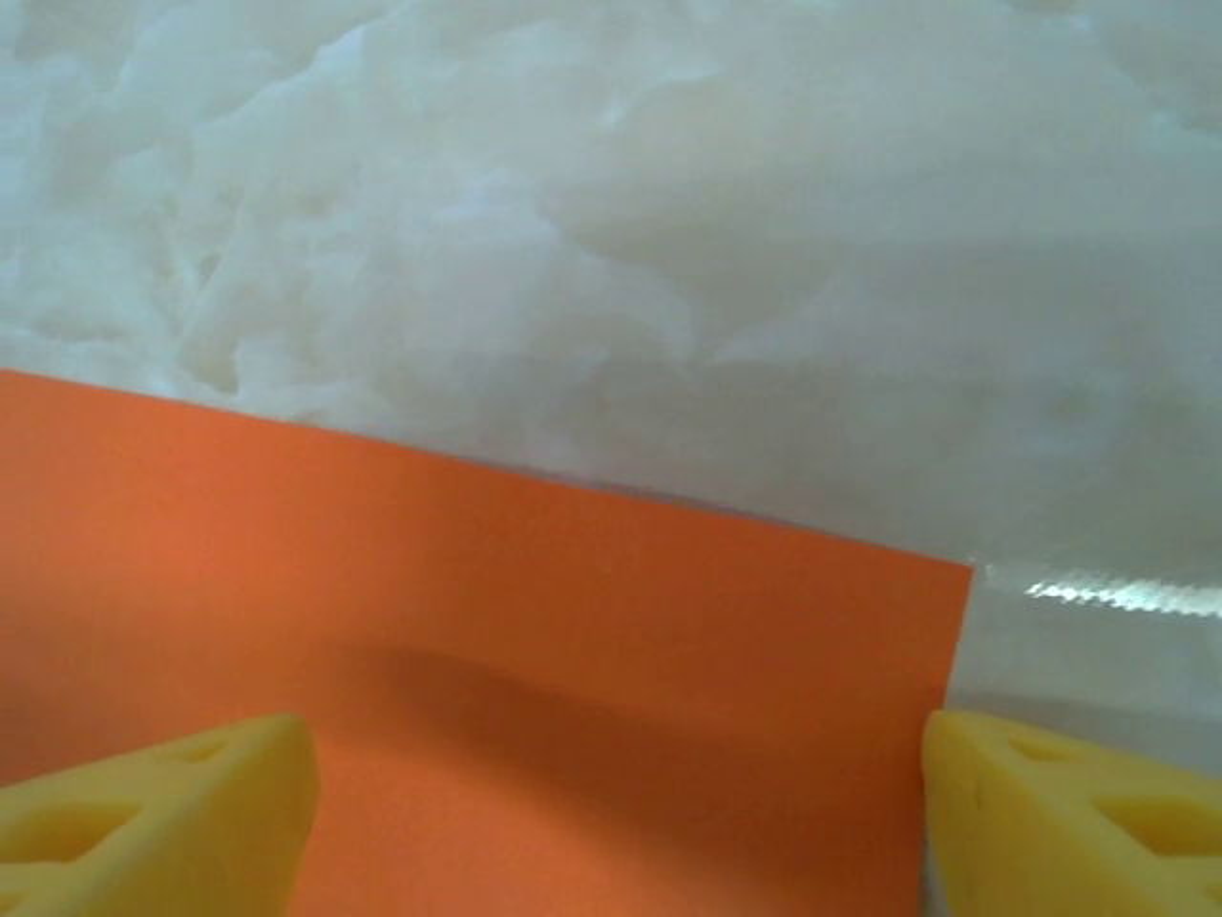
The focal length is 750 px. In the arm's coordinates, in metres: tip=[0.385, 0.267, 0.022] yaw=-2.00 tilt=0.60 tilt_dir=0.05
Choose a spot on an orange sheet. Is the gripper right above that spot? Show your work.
Orange sheet: pixel (583, 702)
Going straight down, the gripper lands at: (635, 732)
Gap right in the image ~ -0.008 m
Gap up in the image ~ 0.003 m
Image right, in the arm's axes = (cos(yaw), sin(yaw)) = (cos(-2.00), sin(-2.00)) = (-0.416, -0.909)
Image up, in the arm's axes = (-sin(yaw), cos(yaw)) = (0.909, -0.416)
Move = gap right * image right + gap up * image up = -0.008 * (-0.416, -0.909) + 0.003 * (0.909, -0.416) = (0.006, 0.006) m
Target = tip + move = (0.385, 0.267) + (0.006, 0.006) = (0.391, 0.273) m
Distance to move = sqrt(0.006**2 + 0.006**2) = 0.008 m
Lined up (within 0.02 m)? 0.008 < 0.02, so yes
